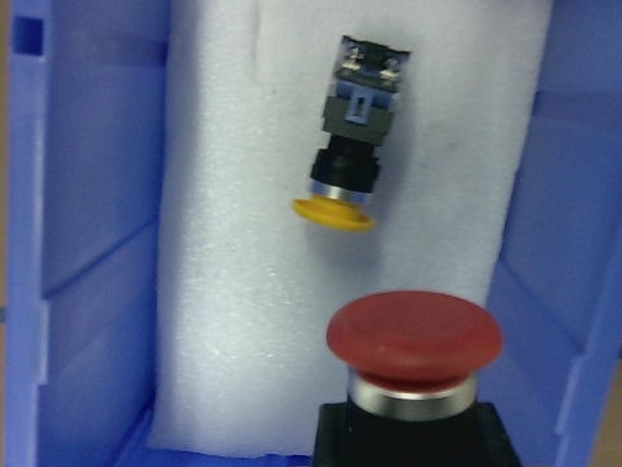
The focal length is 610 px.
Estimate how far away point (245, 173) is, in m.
0.29
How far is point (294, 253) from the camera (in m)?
0.30
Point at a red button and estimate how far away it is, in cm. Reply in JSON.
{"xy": [409, 341], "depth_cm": 12.5}
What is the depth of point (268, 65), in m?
0.28
